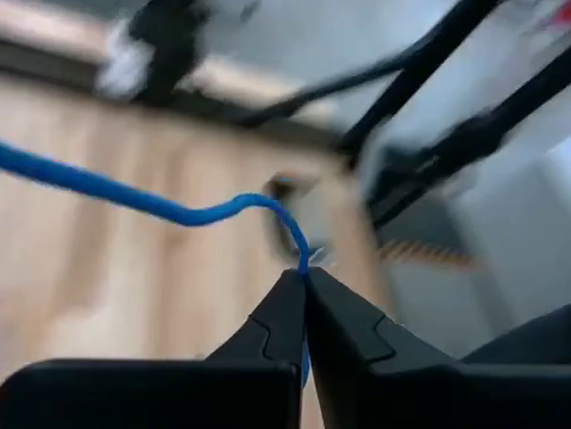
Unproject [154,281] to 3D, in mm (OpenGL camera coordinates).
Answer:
(-159, -81, -456)

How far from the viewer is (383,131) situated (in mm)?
692

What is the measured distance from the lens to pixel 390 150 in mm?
837

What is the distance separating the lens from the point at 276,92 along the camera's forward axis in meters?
0.759

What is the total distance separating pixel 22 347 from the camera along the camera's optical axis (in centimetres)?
35.8

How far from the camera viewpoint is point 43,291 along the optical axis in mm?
393

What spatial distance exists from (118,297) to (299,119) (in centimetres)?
47.4

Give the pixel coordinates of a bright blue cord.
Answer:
[60,176]

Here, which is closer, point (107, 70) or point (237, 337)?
point (237, 337)

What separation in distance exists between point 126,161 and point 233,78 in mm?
294

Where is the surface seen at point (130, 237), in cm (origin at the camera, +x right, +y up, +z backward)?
(-19.5, -2.9, -47.2)

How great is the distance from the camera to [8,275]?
38.5 centimetres

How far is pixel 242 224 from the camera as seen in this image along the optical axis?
1.850ft

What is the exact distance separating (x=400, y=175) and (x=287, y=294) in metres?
0.782

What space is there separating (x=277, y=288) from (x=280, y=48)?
245.7cm

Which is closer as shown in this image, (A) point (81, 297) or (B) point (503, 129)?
(A) point (81, 297)

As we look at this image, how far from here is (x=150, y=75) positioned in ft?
1.841

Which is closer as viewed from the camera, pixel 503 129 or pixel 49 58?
pixel 49 58
